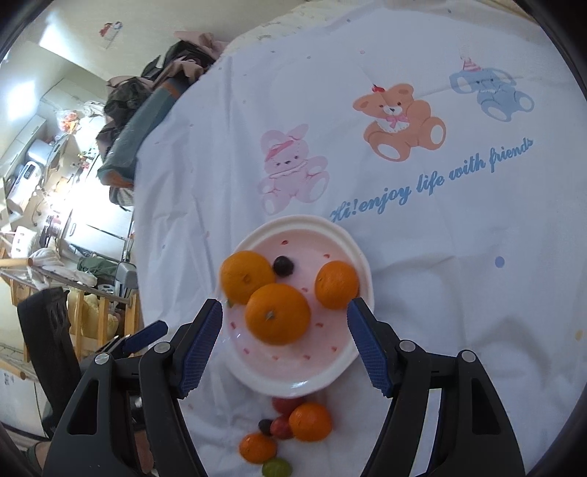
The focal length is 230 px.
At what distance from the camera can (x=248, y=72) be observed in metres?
0.45

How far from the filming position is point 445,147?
179 mm

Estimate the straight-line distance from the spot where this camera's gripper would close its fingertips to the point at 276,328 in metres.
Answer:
0.07

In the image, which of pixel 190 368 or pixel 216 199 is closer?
pixel 190 368

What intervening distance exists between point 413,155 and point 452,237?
3.93 inches

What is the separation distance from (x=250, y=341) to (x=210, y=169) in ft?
1.03

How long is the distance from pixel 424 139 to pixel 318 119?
15.9cm

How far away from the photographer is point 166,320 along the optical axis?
0.32 meters

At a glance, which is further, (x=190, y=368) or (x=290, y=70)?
(x=290, y=70)

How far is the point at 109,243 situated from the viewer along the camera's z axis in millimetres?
1900

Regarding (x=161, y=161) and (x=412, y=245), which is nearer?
(x=412, y=245)

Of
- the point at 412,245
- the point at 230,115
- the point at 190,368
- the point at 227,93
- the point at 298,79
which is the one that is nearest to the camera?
the point at 190,368

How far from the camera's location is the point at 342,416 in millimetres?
160

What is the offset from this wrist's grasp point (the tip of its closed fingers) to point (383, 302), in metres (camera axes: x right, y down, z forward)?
(0.087, 0.016, 0.053)

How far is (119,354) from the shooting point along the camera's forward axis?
15.6 cm

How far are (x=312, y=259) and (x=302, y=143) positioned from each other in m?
0.17

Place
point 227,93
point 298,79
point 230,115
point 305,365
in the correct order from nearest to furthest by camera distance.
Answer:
point 305,365 → point 298,79 → point 230,115 → point 227,93

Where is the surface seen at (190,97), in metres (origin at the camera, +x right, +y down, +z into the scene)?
(-0.286, -0.446, 0.538)

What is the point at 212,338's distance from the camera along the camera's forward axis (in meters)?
0.10

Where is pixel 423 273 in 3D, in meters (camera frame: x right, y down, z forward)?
(0.121, 0.025, 0.168)

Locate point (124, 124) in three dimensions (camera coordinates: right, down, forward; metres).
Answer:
(-0.580, -0.434, 0.585)

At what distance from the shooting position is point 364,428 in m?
0.14

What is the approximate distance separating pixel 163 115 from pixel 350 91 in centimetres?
57.5

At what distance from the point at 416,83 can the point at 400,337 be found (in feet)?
1.03

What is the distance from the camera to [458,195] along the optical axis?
6.43 inches

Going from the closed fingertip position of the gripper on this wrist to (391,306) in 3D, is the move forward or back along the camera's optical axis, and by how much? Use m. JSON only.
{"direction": "forward", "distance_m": 0.048}

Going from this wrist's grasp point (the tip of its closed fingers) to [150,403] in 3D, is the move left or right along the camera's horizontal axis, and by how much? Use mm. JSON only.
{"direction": "left", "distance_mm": 40}
